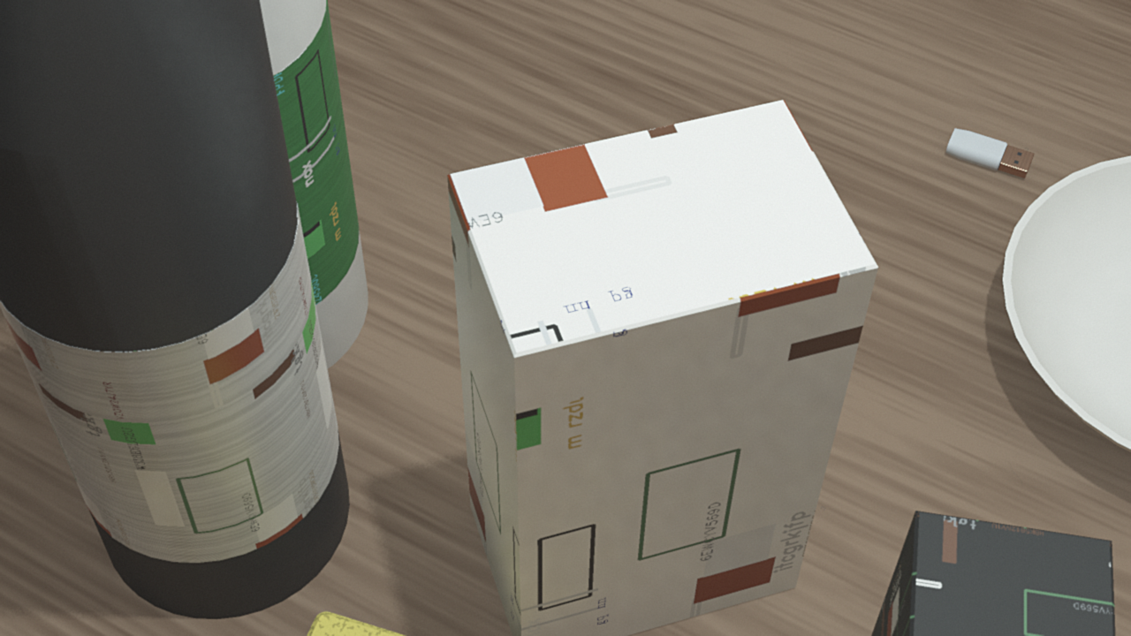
closer to camera: the box at 653,367 or the plug at 989,153?
box
Tell me the distance from the viewpoint to pixel 86,238. [centimeters] Number only.
39.5
Between pixel 40,425 and pixel 798,415, which is at greater depth?
pixel 40,425
Hey, which is nearer the camera, pixel 891,526 or pixel 202,410?
pixel 202,410
